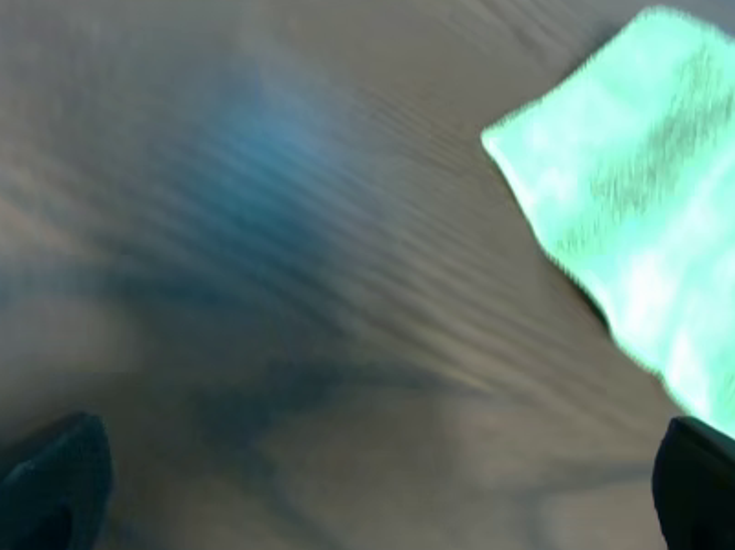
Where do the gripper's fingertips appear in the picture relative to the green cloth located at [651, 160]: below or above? below
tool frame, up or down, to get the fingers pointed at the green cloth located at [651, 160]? down
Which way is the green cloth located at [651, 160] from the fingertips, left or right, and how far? 13.2cm to the right
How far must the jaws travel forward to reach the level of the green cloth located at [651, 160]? 20.1cm
